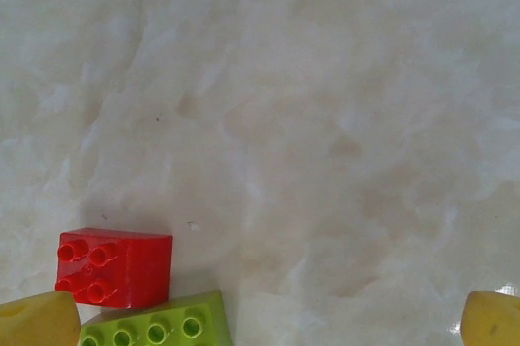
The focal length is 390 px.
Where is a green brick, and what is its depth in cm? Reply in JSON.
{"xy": [154, 342], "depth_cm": 16.5}
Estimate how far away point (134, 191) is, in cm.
19.5
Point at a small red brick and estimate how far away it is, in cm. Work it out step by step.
Pixel: (114, 266)
Edge pixels: (56, 264), (170, 274)
Apparent size = √((170 − 56)² + (274 − 264)²) = 114 px
Physical size ≈ 5.1 cm
Distance from the camera = focal length × physical size ÷ apparent size = 390 × 5.1 ÷ 114 = 17.4 cm
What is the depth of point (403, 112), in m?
0.178
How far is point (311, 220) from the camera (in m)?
0.182
